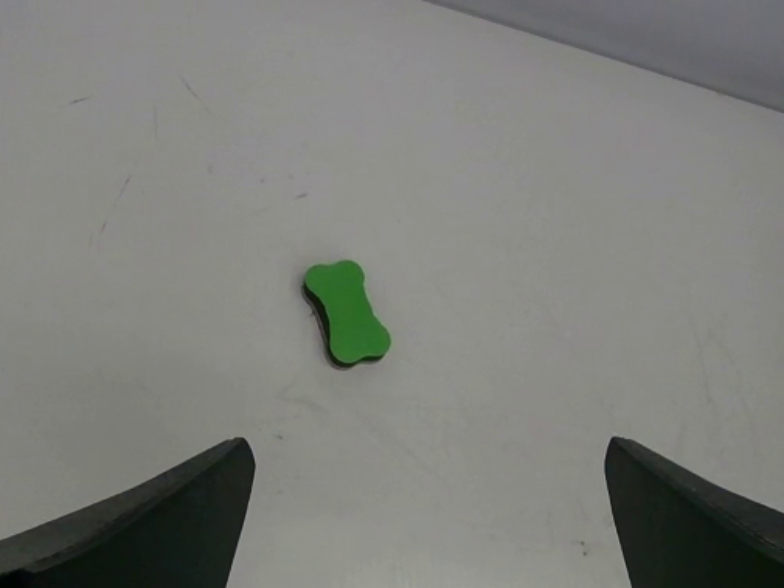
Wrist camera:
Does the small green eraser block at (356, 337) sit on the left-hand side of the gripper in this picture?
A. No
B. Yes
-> B. Yes
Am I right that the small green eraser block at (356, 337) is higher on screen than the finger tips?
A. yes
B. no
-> A. yes
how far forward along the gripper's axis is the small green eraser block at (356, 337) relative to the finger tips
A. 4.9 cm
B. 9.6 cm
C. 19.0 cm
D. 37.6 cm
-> C. 19.0 cm
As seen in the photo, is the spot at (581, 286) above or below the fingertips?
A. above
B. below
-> A. above
